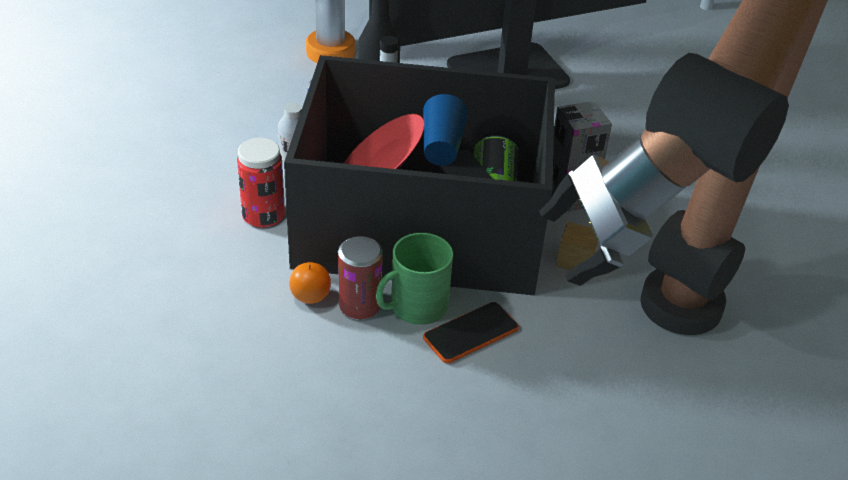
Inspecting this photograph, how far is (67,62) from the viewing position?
2.136m

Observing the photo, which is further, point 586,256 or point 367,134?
point 367,134

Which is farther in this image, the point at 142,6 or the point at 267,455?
the point at 142,6

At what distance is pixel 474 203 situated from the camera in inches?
62.49

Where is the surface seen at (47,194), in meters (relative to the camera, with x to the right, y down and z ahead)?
(-0.652, -0.079, 1.830)

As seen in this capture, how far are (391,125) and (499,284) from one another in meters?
0.339

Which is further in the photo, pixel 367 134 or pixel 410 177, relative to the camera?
pixel 367 134

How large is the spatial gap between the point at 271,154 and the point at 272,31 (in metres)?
0.634

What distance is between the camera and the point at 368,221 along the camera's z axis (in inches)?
64.31

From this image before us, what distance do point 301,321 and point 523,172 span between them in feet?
1.698

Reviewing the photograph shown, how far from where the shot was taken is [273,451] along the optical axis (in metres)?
1.452

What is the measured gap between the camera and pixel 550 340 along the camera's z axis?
5.349ft

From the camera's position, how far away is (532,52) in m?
2.228

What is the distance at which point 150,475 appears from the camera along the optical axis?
1414 millimetres

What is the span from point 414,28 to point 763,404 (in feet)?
3.100

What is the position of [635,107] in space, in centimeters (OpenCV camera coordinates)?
(42.3, -26.5, 211.2)

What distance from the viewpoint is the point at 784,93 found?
56.32 inches
